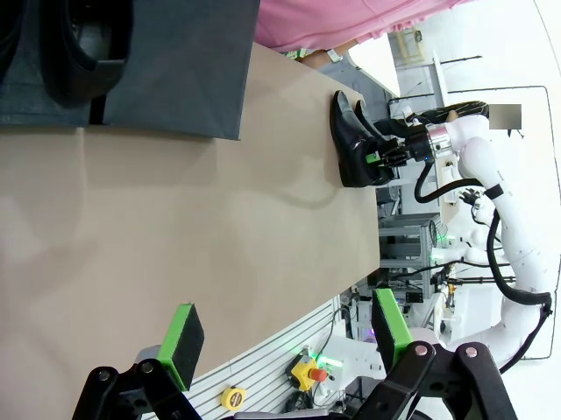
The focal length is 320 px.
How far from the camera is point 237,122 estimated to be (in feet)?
1.500

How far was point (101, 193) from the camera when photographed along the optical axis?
0.356 meters

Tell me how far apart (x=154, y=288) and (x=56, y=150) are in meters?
0.225

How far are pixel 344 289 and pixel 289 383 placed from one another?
0.330 m

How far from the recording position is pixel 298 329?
2.957 feet

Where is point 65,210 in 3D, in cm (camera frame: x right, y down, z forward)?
(-25.3, -0.5, 31.7)

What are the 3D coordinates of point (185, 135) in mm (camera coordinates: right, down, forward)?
(-144, -122, 462)

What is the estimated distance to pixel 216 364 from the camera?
1.590 ft

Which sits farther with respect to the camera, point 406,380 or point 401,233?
point 401,233

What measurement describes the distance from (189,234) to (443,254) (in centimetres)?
248.4

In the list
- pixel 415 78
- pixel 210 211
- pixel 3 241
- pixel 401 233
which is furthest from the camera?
pixel 415 78

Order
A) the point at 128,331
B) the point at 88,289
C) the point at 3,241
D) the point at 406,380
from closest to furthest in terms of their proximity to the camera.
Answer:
the point at 406,380 → the point at 3,241 → the point at 88,289 → the point at 128,331

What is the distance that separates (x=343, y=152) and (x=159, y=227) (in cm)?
55.3

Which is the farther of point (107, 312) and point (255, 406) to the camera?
point (255, 406)

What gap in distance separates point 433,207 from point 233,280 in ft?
10.780

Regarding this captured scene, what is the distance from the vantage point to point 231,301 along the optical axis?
0.524 metres

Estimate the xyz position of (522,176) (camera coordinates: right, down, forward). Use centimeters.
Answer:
(270.4, -43.2, 281.7)

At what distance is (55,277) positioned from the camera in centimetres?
30.2

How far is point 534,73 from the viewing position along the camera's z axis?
2.557 metres

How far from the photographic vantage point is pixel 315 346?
0.956m

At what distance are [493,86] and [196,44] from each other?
3853 millimetres

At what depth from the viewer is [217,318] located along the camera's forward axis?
49.6 cm

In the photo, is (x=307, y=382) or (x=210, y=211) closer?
(x=210, y=211)
